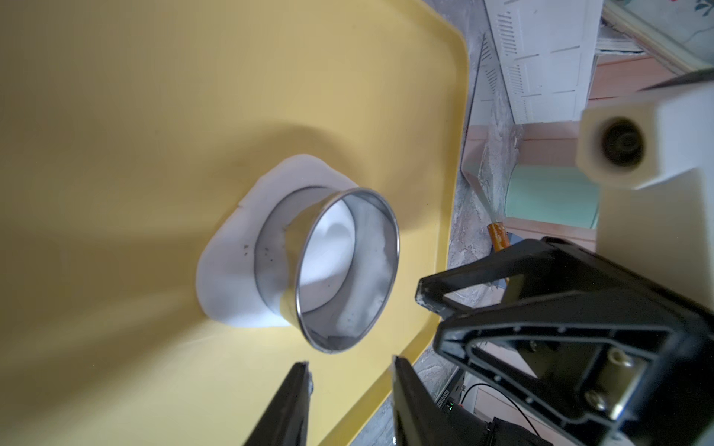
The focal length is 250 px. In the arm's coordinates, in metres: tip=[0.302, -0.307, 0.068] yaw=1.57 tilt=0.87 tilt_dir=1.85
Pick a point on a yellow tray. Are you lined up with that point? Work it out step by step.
Yellow tray: pixel (160, 99)
Going straight down, the gripper lands at: (325, 351)
Gap right in the image ≈ -0.035 m
Gap up in the image ≈ 0.089 m
Image right, in the arm's axes = (cos(yaw), sin(yaw)) = (cos(1.57), sin(1.57)) = (0.001, 1.000)
Image up, in the arm's axes = (-sin(yaw), cos(yaw)) = (-1.000, 0.001)
Move = gap right × image right + gap up × image up = -0.035 × (0.001, 1.000) + 0.089 × (-1.000, 0.001) = (-0.089, -0.035) m
Target = tip + move = (0.302, -0.307) + (-0.089, -0.035) = (0.213, -0.342) m
Distance to move = √((-0.089)² + (-0.035)²) = 0.096 m
Lined up (within 0.02 m)? 0.096 ≥ 0.02, so no
